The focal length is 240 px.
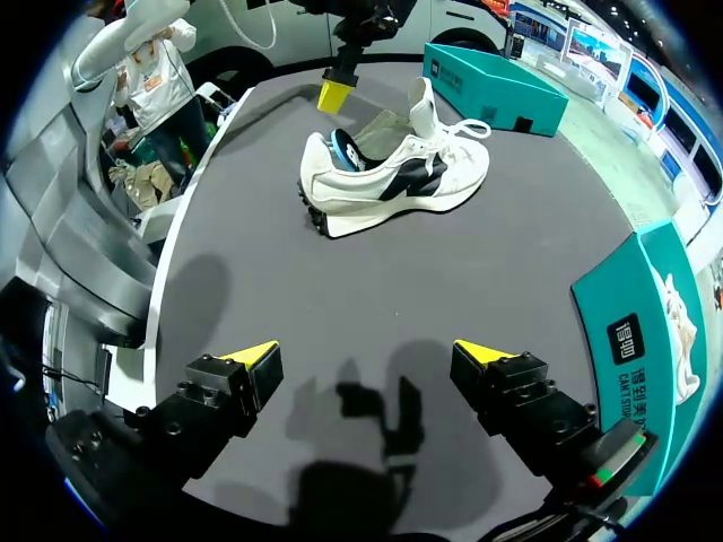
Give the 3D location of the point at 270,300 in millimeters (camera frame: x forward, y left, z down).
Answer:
(270, 116, 49)

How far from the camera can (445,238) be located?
11.83 inches

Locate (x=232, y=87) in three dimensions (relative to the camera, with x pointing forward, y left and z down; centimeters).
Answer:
(150.3, 122.8, -157.6)

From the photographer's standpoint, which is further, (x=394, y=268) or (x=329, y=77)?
(x=394, y=268)

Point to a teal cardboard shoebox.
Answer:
[498,92]

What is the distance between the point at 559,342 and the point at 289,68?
2.768 meters

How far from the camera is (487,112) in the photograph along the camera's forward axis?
0.410 meters

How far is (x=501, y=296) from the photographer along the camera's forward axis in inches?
10.10

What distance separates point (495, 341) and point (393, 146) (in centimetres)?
27.7

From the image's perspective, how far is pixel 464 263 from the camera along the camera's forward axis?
28.2cm

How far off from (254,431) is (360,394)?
0.428 ft

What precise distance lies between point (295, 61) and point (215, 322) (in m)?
2.596

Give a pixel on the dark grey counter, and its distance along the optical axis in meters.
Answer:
(373, 282), 0.276 meters

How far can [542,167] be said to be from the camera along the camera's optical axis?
381mm

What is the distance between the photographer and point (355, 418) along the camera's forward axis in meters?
0.202

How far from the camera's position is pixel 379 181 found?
248 millimetres

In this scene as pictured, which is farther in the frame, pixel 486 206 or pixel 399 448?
pixel 486 206

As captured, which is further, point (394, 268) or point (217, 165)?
point (217, 165)

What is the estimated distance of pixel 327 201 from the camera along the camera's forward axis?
0.859 feet
